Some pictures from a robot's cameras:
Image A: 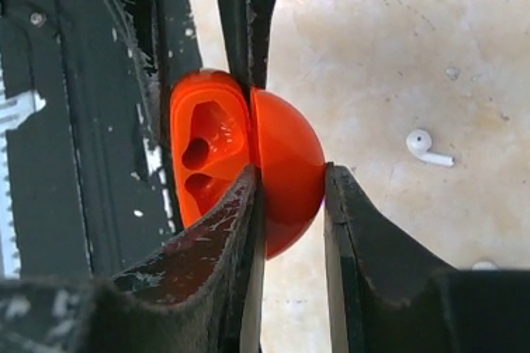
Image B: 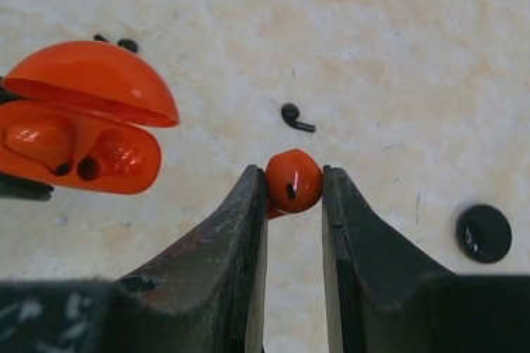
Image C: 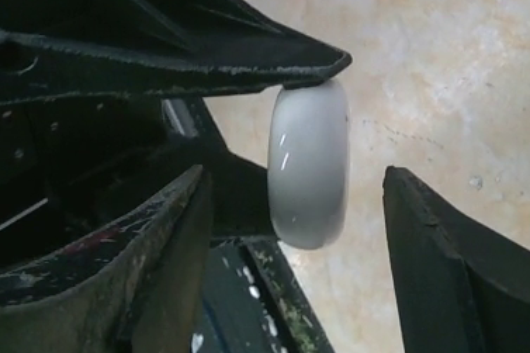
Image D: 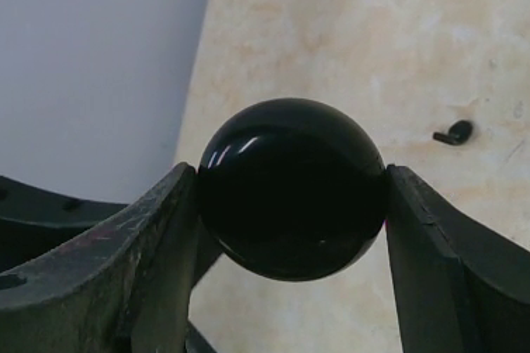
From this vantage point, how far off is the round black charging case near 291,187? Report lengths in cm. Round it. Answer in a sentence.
From the viewpoint of this photo, the round black charging case near 291,187 is 13 cm away.
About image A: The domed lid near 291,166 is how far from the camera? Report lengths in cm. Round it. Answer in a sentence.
The depth of the domed lid near 291,166 is 13 cm.
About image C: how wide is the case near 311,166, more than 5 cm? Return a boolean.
False
